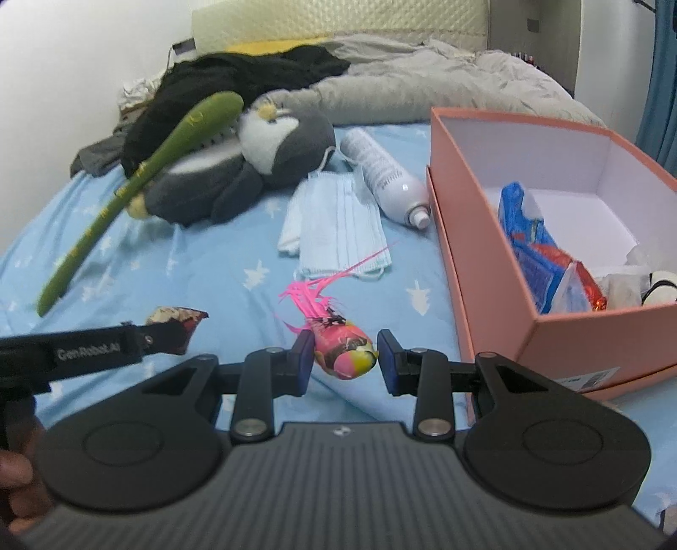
what's the real distance the spot at pixel (495, 224) to the spot at pixel (124, 65)
In centimetres, please. Answer: Roughly 218.0 cm in a straight line.
So how much further back is the spot at pixel (399, 14) than the spot at pixel (300, 85), then (centimetres)? Answer: Around 76.0 cm deeper.
Is it the spot at pixel (464, 16) or the spot at pixel (96, 279) that's farther from the camera? Answer: Looks like the spot at pixel (464, 16).
Which is nearer in depth, the spot at pixel (124, 65) or the spot at pixel (495, 224)? Answer: The spot at pixel (495, 224) is closer.
What's the length of the vector from the spot at pixel (300, 85) to the spot at pixel (96, 279) (centimetres)? Answer: Just about 56.0 cm.
